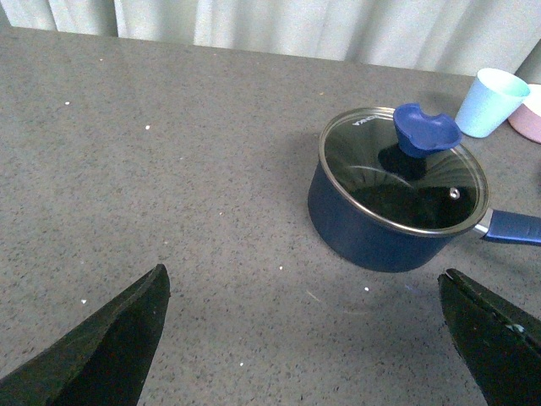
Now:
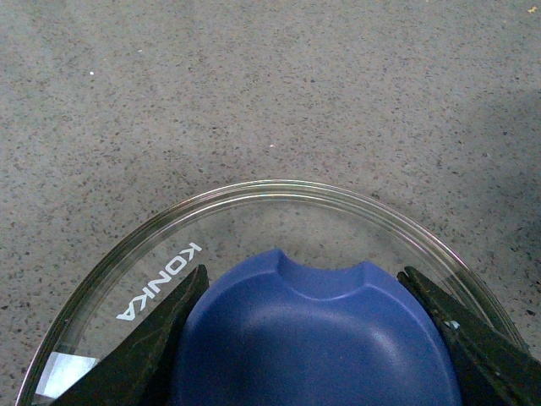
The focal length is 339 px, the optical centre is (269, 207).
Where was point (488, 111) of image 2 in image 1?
[290, 141]
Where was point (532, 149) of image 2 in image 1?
[305, 159]
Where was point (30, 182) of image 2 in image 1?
[46, 176]
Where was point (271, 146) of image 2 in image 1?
[180, 158]
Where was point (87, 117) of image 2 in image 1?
[73, 142]
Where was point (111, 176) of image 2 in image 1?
[94, 173]
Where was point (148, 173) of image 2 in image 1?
[115, 171]
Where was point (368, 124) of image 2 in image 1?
[230, 148]
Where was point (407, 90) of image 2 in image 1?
[252, 130]
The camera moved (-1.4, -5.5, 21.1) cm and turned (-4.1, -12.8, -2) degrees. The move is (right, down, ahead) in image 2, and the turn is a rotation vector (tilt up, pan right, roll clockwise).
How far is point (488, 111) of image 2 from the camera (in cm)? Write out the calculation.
Same point in image 1: (290, 141)
Lens distortion: small
Without the rotation = (290, 141) rotated by (4.1, 12.8, 2) degrees = (372, 114)
Shift in x = 372 - 488 = -116 px
Pixels from centre = 372 - 269 = 103 px
Depth = (focal length * move right - pixels from centre * move ahead) / shift = (339 * (-1.4) - 103 * 21.1) / (-116) = (-474.6 - 2173.3) / (-116) = -2647.9 / (-116) = 22.8 cm
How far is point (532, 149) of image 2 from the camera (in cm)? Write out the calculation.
Same point in image 1: (305, 159)
Lens distortion: small
Without the rotation = (305, 159) rotated by (4.1, 12.8, 2) degrees = (388, 133)
Shift in x = 388 - 532 = -144 px
Pixels from centre = 388 - 269 = 119 px
Depth = (focal length * move right - pixels from centre * move ahead) / shift = (339 * (-1.4) - 119 * 21.1) / (-144) = (-474.6 - 2510.9) / (-144) = -2985.5 / (-144) = 20.7 cm
